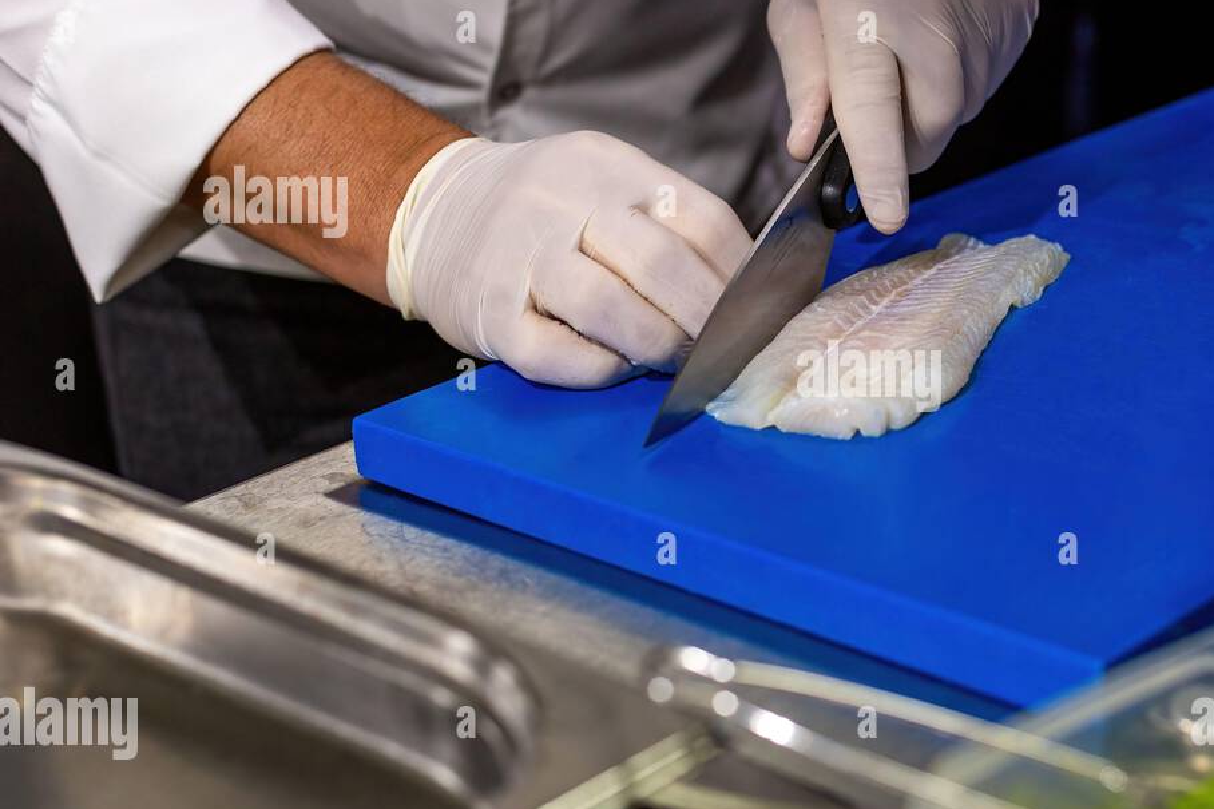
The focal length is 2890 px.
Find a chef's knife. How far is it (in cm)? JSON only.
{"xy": [766, 284], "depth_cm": 129.7}
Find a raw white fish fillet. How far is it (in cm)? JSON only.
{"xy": [891, 338], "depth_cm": 126.5}
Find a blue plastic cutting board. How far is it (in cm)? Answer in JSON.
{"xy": [1023, 424], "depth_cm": 122.6}
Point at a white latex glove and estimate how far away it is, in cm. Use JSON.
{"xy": [903, 12], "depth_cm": 140.1}
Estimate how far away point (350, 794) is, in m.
1.037
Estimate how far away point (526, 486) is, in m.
1.196
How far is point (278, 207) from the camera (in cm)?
136.6
